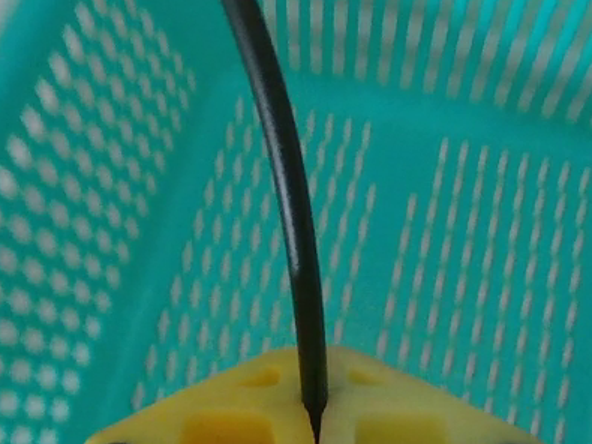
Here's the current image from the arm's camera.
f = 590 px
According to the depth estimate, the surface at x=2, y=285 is 19.1 centimetres from the camera.
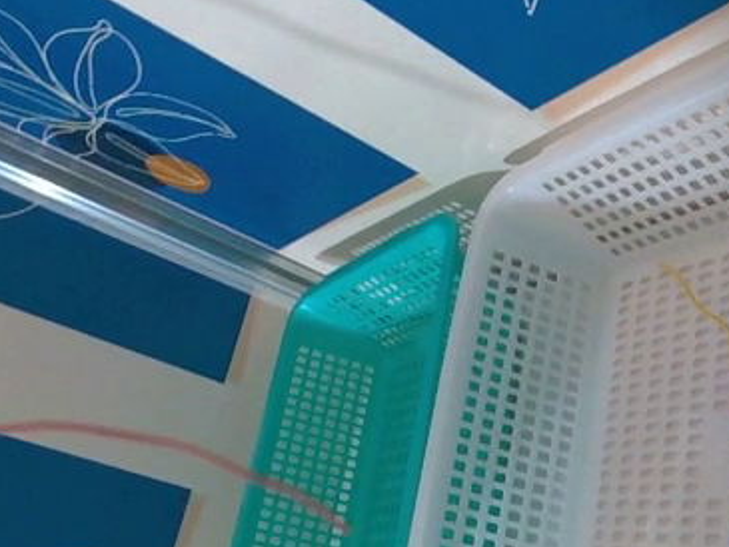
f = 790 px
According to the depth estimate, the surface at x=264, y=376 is 81.4 centimetres from the camera.
